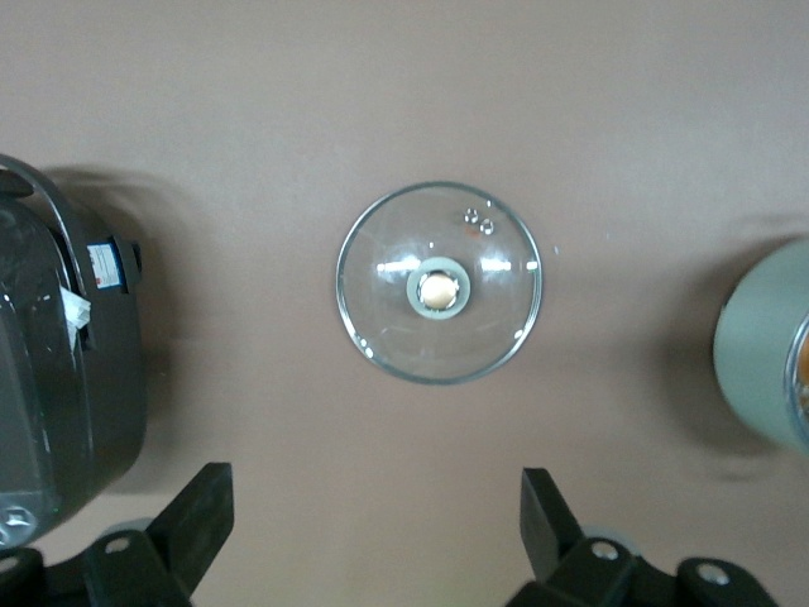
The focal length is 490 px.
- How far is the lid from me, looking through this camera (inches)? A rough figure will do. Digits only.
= 21
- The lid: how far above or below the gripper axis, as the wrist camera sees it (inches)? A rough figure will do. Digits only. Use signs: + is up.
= 2
